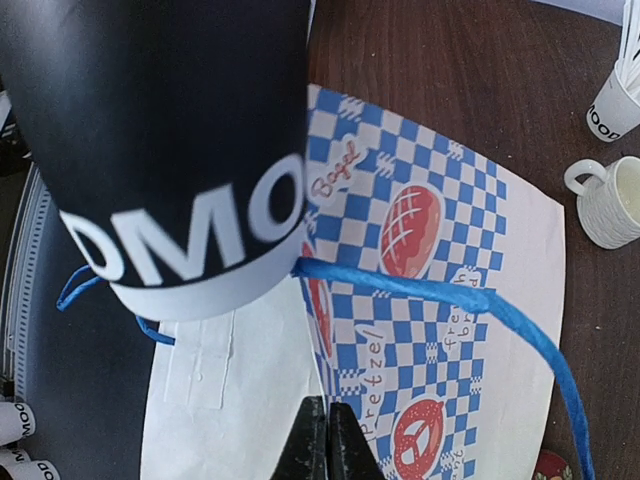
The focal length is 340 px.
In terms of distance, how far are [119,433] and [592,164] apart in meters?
0.70

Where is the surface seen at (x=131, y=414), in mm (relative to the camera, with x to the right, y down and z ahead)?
(-265, 242, 369)

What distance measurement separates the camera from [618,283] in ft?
1.08

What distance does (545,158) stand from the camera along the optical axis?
382 millimetres

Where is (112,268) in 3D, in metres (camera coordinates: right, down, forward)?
(-0.045, 0.007, 0.062)

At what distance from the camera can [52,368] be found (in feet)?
1.32

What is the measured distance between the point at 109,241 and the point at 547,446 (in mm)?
467

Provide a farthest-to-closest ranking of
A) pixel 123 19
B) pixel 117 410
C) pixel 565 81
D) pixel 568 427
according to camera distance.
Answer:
pixel 565 81, pixel 117 410, pixel 568 427, pixel 123 19

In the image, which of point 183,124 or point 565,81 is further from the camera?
point 565,81

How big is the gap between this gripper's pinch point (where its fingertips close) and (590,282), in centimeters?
41.4

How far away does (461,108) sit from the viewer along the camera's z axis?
414 mm

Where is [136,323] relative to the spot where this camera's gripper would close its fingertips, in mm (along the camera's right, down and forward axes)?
(-255, 61, 307)

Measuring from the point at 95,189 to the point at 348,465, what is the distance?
0.239ft

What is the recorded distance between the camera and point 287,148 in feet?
0.22

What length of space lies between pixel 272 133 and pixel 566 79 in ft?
1.88

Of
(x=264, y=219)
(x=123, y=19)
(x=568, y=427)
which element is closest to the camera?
(x=123, y=19)

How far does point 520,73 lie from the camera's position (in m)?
0.42

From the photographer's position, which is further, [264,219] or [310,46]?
[310,46]

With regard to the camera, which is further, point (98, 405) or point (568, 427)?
point (98, 405)

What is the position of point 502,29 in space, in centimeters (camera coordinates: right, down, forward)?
(29.8, -34.9, 44.2)

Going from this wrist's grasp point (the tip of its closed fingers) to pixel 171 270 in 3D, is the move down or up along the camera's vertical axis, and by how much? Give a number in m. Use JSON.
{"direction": "up", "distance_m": 0.048}

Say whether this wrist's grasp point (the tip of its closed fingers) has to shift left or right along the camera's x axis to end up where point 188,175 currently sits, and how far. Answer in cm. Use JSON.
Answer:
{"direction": "left", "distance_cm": 2.5}

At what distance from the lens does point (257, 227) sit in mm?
68

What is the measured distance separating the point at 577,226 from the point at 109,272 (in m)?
0.47

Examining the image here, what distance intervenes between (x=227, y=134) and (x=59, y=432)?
627 mm

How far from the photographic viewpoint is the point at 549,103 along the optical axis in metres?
0.40

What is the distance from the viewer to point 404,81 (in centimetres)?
43.5
